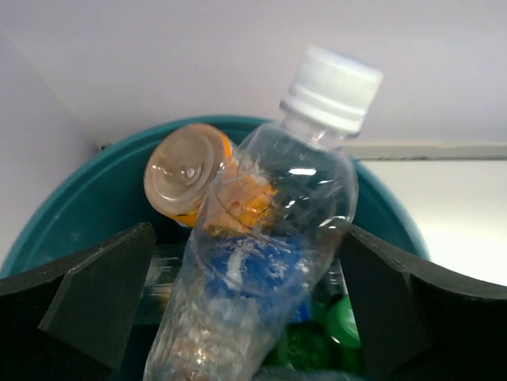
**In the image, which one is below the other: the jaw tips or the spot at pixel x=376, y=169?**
the jaw tips

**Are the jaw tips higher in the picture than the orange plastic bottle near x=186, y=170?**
no

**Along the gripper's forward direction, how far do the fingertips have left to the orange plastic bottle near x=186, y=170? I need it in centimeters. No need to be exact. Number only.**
6

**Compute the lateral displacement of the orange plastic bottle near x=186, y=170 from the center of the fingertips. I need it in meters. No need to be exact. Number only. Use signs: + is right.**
-0.04

